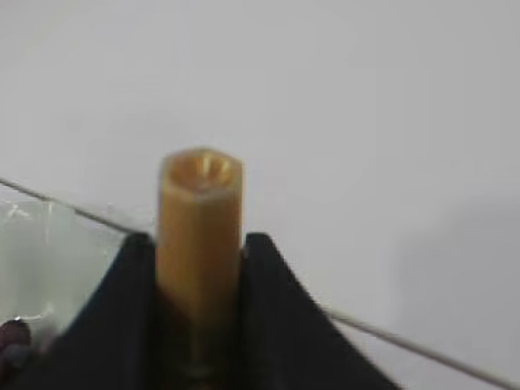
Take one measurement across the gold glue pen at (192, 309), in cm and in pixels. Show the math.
Physical size ≈ 1.1 cm
Opposite edges: (158, 308), (237, 311)
Size in pixels = sqrt((237 - 158)^2 + (311 - 308)^2) = 79 px
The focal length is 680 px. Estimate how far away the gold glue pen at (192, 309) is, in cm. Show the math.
Depth = focal length * physical size / size in pixels = 680 * 1.1 / 79 = 9.5 cm
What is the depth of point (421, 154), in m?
0.416
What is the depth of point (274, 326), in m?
0.086
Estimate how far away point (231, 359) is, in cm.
10.3
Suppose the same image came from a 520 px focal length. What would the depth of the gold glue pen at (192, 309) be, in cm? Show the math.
Depth = focal length * physical size / size in pixels = 520 * 1.1 / 79 = 7.2 cm
